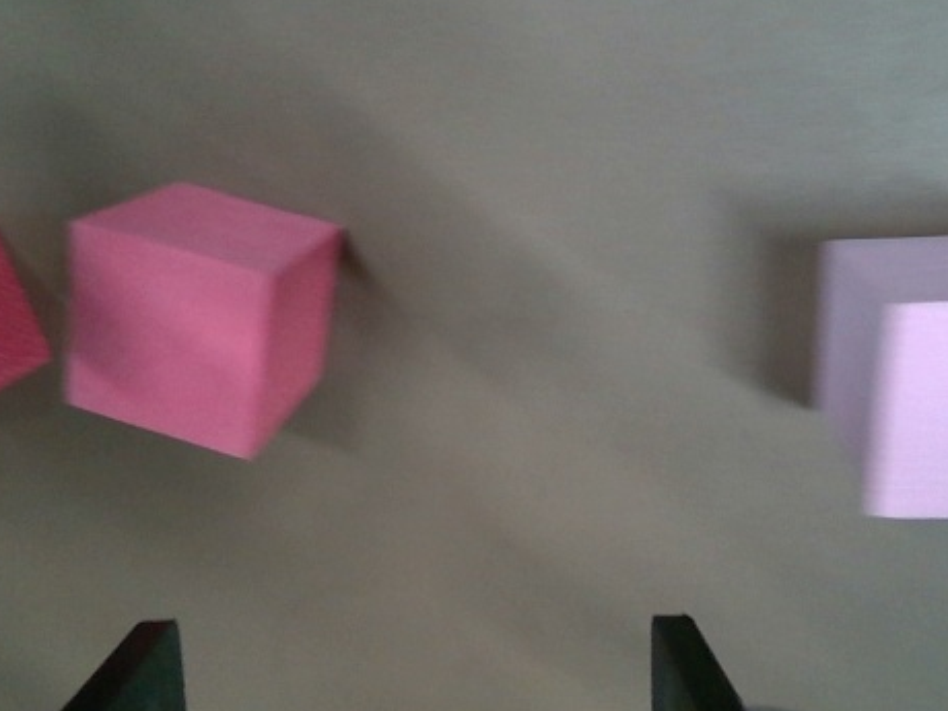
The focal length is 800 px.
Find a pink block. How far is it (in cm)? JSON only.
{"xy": [202, 287], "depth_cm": 21.7}
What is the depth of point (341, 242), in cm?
27.0
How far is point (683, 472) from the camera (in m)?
0.278
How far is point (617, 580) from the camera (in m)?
0.299
